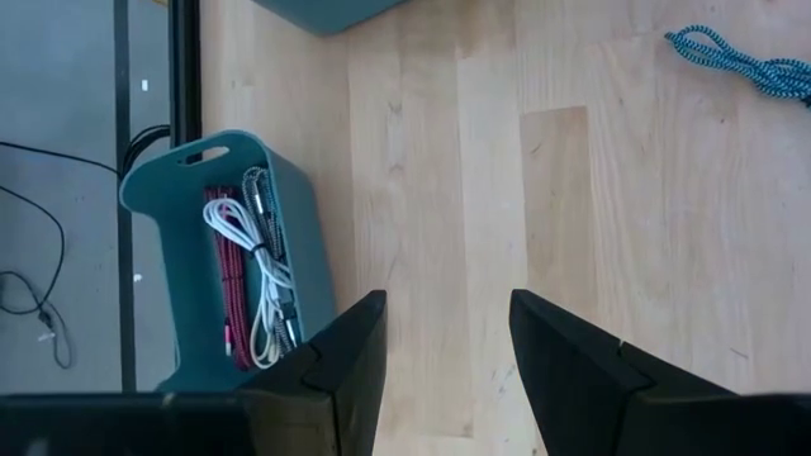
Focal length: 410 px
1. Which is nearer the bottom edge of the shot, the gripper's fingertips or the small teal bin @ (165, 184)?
the gripper's fingertips
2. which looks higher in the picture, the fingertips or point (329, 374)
the fingertips
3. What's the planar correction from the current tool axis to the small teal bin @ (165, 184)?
217 millimeters to the left, 24 millimeters down
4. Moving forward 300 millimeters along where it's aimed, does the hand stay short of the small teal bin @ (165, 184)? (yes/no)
no
